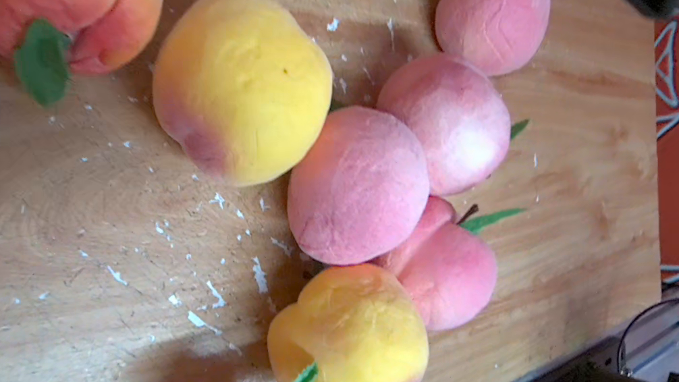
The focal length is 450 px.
In reality, the yellow peach at (244, 73) is 7.3 cm wide.
